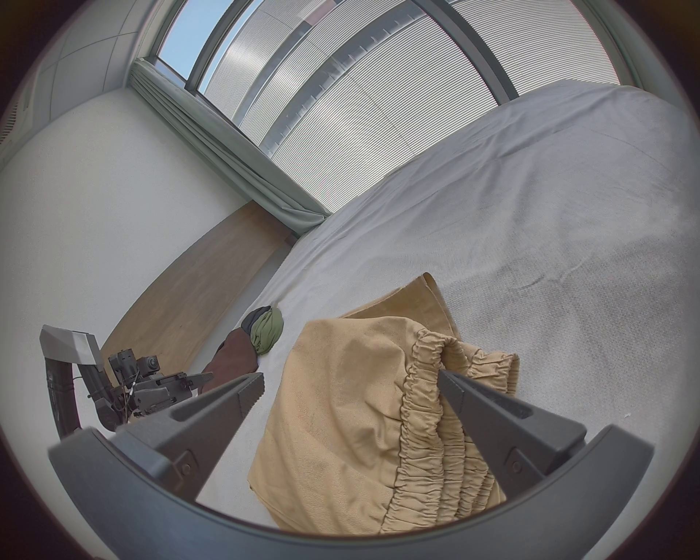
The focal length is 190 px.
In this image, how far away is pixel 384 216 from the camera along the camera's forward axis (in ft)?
1.577

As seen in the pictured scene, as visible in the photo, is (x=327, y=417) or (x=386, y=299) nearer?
(x=327, y=417)

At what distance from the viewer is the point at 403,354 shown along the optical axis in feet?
0.439

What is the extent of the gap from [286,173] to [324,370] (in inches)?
51.14

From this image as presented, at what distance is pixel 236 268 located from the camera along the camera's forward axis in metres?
1.001

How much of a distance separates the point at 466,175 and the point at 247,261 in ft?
3.750

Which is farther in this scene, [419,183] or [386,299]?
[419,183]

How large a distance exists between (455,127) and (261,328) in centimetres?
129.4

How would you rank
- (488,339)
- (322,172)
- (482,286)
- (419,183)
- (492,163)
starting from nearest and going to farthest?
(488,339) → (482,286) → (492,163) → (419,183) → (322,172)

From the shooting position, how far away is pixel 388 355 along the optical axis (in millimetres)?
143

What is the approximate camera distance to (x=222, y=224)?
3.345 ft

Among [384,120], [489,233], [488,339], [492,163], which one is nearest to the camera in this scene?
[488,339]

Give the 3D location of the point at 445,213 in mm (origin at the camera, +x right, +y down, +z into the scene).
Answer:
(160, -111, 282)

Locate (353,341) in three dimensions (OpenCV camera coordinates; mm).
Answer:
(4, 56, 171)

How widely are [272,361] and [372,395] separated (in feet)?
0.989

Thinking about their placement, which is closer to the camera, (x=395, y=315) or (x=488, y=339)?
(x=488, y=339)

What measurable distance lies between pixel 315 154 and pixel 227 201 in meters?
0.688

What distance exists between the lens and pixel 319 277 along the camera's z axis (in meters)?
0.497

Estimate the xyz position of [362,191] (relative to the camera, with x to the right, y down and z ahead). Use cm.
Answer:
(8.5, -57.6, 114.5)

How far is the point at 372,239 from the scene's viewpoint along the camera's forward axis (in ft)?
1.376

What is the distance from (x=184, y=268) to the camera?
0.788 m

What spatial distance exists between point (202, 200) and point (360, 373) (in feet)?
4.636

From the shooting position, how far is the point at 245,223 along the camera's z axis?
1.136 metres
